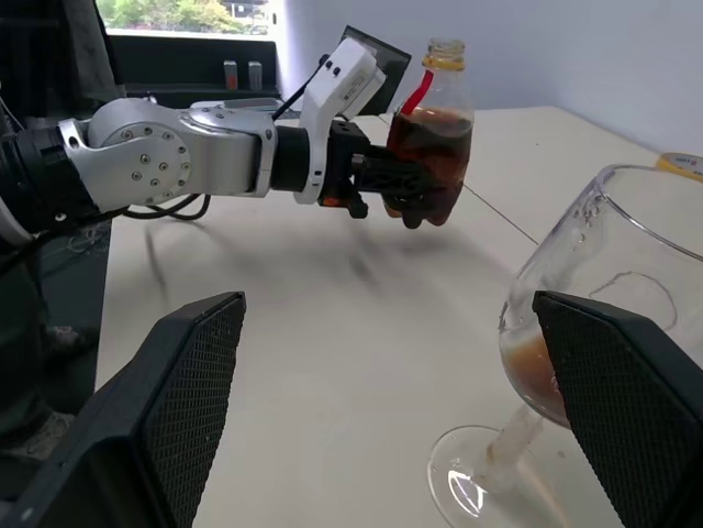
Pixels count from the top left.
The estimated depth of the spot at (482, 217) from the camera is 44.7 cm.
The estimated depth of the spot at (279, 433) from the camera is 23.5 cm.
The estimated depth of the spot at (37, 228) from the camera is 26.3 cm.
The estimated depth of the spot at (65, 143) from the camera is 25.1 cm.
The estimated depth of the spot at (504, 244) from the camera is 41.1 cm.
